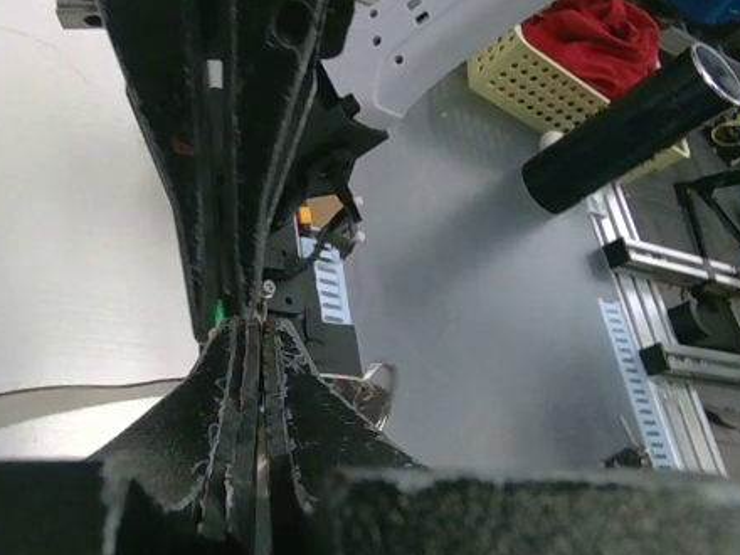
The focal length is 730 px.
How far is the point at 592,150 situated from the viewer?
776mm

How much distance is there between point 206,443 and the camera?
8.3cm

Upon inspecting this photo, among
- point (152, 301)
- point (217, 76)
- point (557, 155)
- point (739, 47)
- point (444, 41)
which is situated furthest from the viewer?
point (739, 47)

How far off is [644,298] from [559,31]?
0.320 metres

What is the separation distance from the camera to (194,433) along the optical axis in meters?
0.085

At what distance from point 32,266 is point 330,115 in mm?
211

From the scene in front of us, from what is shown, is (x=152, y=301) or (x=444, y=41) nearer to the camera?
(x=444, y=41)

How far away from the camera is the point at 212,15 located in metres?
0.135

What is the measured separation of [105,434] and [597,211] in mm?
658

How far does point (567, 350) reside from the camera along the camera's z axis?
0.742 m

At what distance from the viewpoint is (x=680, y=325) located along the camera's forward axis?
88.7 centimetres

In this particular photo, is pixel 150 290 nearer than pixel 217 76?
No

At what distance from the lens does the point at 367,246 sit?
24.94 inches

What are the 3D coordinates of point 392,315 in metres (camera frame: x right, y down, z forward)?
(0.017, 0.031, 0.617)

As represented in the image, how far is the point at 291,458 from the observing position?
7.8cm

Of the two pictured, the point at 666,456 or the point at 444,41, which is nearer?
the point at 444,41

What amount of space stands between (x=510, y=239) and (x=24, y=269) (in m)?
0.490

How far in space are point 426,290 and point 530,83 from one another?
313mm

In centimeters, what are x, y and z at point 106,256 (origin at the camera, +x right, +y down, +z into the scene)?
(-17.7, -1.4, 47.3)

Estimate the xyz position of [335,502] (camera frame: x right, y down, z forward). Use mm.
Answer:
(-2, 11, 38)

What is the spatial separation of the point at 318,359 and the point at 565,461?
26.0cm

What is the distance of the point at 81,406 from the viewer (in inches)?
16.52

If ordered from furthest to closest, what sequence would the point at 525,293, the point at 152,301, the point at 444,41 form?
the point at 525,293
the point at 152,301
the point at 444,41
